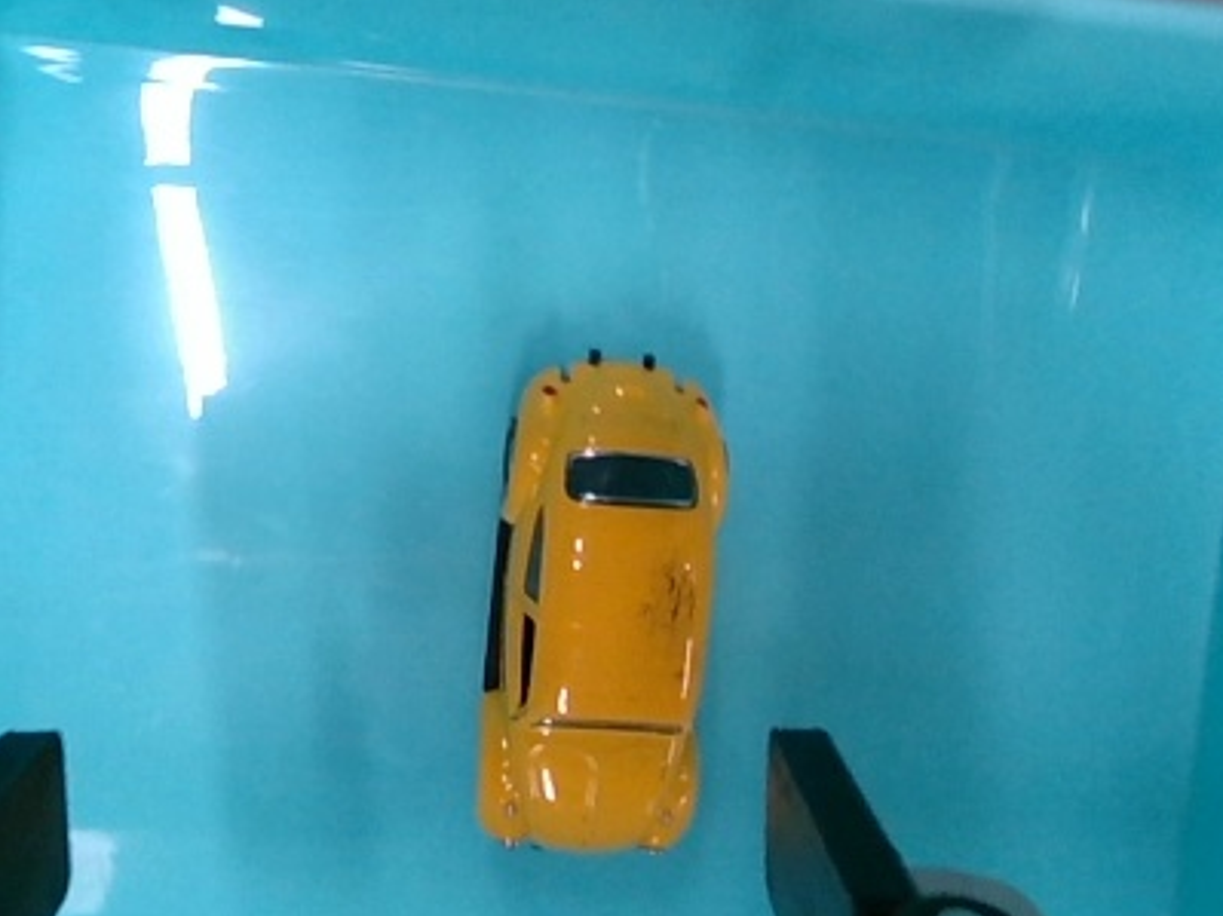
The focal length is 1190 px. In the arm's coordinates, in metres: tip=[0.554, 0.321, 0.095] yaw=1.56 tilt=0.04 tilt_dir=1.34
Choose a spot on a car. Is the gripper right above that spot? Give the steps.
Car: pixel (602, 605)
Spot straight below the gripper: (428, 558)
Offset right in the image ≈ 0.032 m
Offset up in the image ≈ 0.002 m
Image right, in the arm's axes = (cos(yaw), sin(yaw)) = (cos(1.56), sin(1.56)) = (0.011, 1.000)
Image up, in the arm's axes = (-sin(yaw), cos(yaw)) = (-1.000, 0.011)
Move = offset right × image right + offset up × image up = 0.032 × (0.011, 1.000) + 0.002 × (-1.000, 0.011) = (-0.002, 0.032) m
Target = tip + move = (0.554, 0.321) + (-0.002, 0.032) = (0.552, 0.353) m
Length of the move = √((-0.002)² + 0.032²) = 0.032 m
Lined up (within 0.02 m)? 0.032 ≥ 0.02, so no
